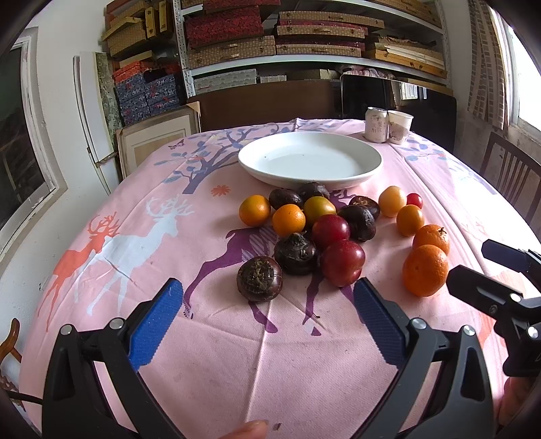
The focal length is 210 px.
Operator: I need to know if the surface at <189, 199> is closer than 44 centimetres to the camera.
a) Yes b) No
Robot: a
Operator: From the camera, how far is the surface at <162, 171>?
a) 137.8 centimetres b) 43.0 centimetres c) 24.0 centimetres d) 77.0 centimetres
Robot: b
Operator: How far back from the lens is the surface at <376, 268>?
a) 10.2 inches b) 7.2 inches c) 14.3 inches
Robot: b
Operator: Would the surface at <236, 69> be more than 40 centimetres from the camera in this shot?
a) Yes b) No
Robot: a
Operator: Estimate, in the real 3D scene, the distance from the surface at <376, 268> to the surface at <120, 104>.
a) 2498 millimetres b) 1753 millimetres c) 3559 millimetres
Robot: b
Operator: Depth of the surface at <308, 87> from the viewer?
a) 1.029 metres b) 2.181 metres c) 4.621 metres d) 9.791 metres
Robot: a
